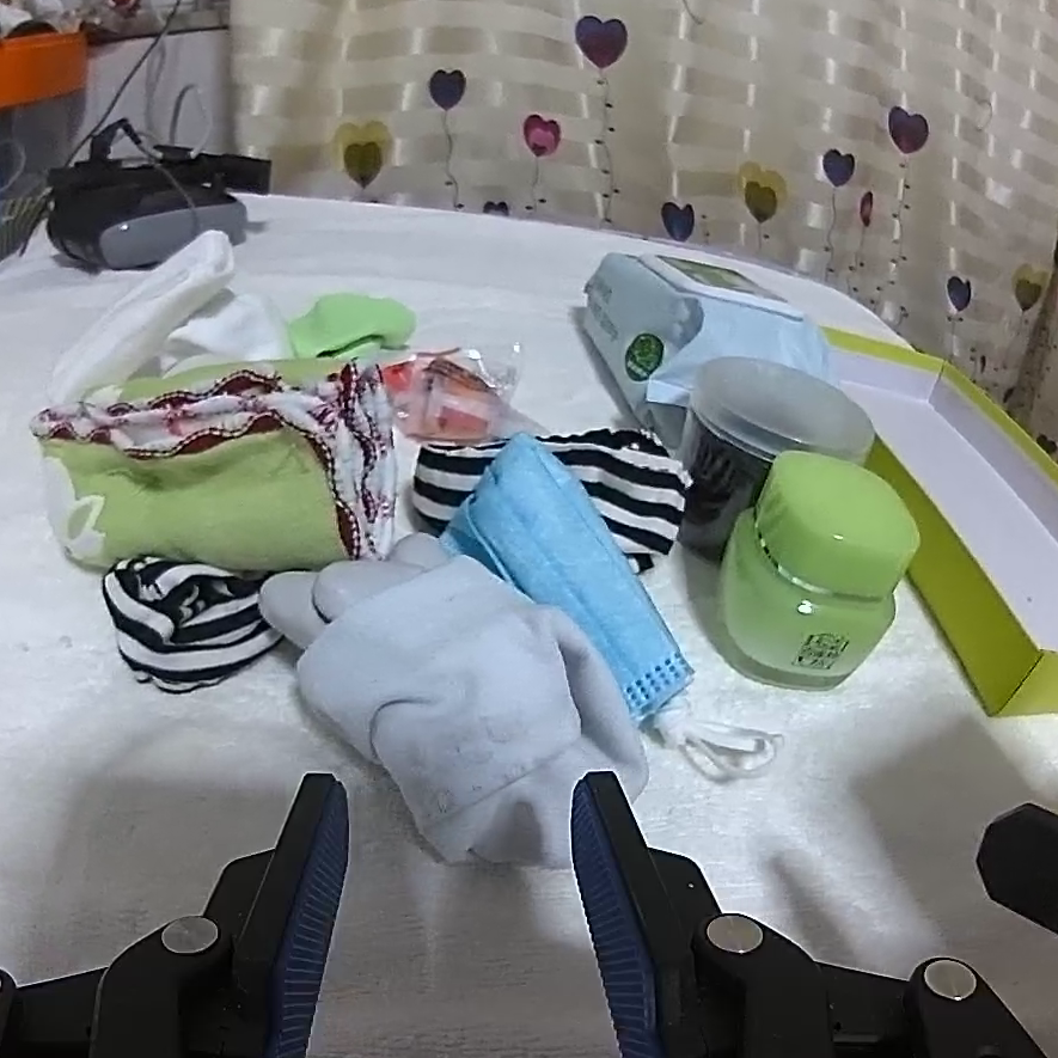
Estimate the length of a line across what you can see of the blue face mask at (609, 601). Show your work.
Physical size ≈ 7.7 cm
Edges: (481, 483), (691, 677)
Apparent size = sqrt((691 - 481)^2 + (677 - 483)^2) = 286 px
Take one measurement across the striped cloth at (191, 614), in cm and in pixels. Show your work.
Physical size ≈ 3.4 cm
Edges: (180, 562), (207, 686)
Apparent size = sqrt((207 - 180)^2 + (686 - 562)^2) = 127 px
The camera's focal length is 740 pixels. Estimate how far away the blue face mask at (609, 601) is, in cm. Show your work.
Distance = focal length * physical size / apparent size = 740 * 7.7 / 286 = 19.9 cm
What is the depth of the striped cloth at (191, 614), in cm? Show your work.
Distance = focal length * physical size / apparent size = 740 * 3.4 / 127 = 19.8 cm
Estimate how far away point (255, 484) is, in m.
0.178
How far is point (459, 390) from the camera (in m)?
0.282
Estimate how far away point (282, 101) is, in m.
0.580
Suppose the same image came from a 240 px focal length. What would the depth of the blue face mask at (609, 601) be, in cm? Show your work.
Distance = focal length * physical size / apparent size = 240 * 7.7 / 286 = 6.5 cm
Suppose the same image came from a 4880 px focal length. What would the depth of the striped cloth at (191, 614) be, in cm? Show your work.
Distance = focal length * physical size / apparent size = 4880 * 3.4 / 127 = 130.6 cm
